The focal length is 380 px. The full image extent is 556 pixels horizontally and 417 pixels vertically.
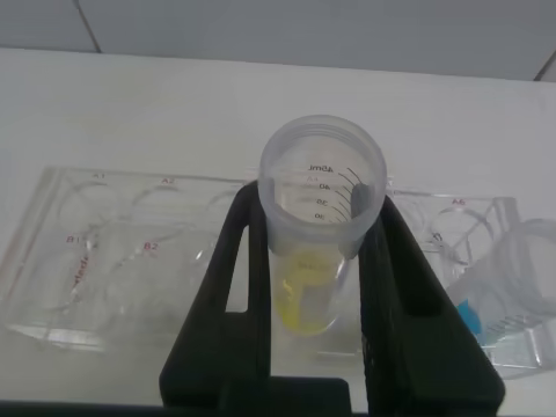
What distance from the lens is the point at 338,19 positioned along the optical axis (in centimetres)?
30.4

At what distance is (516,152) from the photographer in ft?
0.97

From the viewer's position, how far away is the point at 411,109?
0.32 metres

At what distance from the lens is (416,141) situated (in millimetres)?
299

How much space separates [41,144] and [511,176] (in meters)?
0.37

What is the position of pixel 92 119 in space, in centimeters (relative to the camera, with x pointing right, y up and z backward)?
(-15.4, 7.3, -31.1)

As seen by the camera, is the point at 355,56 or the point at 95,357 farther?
the point at 355,56

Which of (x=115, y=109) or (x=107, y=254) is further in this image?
(x=115, y=109)

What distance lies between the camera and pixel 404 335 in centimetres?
7.2

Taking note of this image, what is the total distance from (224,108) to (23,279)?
0.19 m

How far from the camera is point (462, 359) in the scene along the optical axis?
0.07 meters

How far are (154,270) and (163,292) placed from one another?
0.58 inches

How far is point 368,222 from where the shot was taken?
9.5cm

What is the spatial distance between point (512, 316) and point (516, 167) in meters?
0.20

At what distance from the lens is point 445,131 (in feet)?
1.00

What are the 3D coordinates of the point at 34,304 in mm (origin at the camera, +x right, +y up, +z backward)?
(-152, -59, -232)

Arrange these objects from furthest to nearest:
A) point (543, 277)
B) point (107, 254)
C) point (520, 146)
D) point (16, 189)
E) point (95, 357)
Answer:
point (520, 146), point (16, 189), point (107, 254), point (95, 357), point (543, 277)
